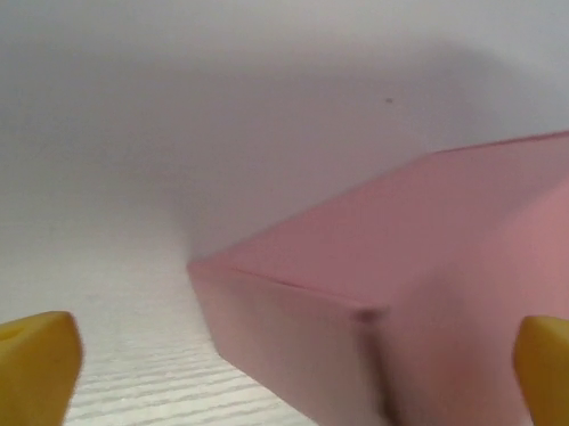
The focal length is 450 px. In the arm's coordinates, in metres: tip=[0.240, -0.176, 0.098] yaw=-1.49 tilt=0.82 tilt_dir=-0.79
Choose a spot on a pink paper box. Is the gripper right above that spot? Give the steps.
Pink paper box: pixel (375, 308)
Going straight down, the gripper lands at: (152, 271)
Error right in the image ≈ 0.008 m
Error up in the image ≈ 0.007 m, after correcting for the viewing angle (in raw pixels, the point is below the landing spot)
Image right, in the arm's axes = (cos(yaw), sin(yaw)) = (cos(-1.49), sin(-1.49)) = (0.081, -0.997)
Image up, in the arm's axes = (-sin(yaw), cos(yaw)) = (0.997, 0.081)
Move = error right × image right + error up × image up = 0.008 × (0.081, -0.997) + 0.007 × (0.997, 0.081) = (0.008, -0.007) m
Goal = tip + move = (0.240, -0.176) + (0.008, -0.007) = (0.248, -0.183) m
Length of the move = √(0.008² + (-0.007)²) = 0.011 m
Lined up (within 0.02 m)? 0.011 < 0.02, so yes
